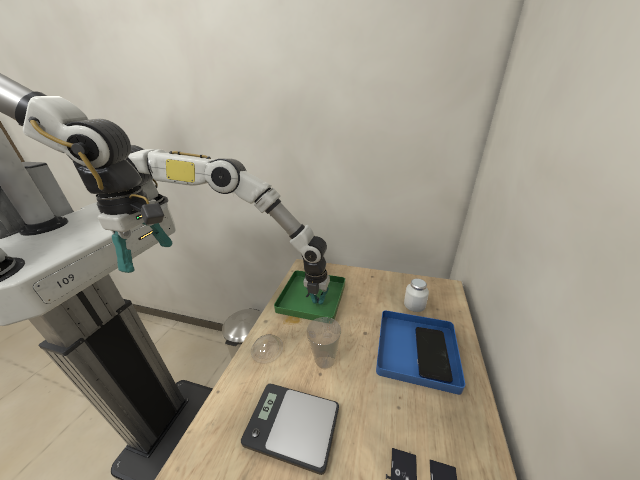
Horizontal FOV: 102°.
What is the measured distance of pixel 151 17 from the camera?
0.984m

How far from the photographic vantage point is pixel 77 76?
1202 mm

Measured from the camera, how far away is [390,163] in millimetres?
1003

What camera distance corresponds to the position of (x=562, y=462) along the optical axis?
382 mm

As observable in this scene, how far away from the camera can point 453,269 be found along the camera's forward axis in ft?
3.689

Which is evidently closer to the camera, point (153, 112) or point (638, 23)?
point (638, 23)

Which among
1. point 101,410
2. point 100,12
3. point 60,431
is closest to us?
point 101,410

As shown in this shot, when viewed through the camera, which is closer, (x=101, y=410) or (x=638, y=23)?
(x=638, y=23)

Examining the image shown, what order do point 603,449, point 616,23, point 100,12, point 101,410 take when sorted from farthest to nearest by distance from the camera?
point 100,12 → point 101,410 → point 616,23 → point 603,449

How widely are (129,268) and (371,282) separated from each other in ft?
2.426

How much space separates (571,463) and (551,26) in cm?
80.4

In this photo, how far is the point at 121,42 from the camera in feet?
3.493

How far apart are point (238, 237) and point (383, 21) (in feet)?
3.665

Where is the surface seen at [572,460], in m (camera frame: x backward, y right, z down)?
(-0.364, 0.358, 0.312)

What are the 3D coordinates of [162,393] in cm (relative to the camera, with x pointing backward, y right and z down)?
(-110.1, -67.5, 65.8)

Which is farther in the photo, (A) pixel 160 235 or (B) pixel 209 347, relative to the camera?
(B) pixel 209 347

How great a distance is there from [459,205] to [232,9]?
1.091 m

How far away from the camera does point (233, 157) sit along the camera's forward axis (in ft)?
3.880

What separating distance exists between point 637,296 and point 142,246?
35.47 inches

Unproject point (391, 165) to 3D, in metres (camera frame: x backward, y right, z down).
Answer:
(-1.006, 0.280, -0.292)

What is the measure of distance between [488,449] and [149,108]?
5.421ft

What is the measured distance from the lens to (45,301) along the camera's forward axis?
0.482 m

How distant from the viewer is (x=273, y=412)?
1.849 ft
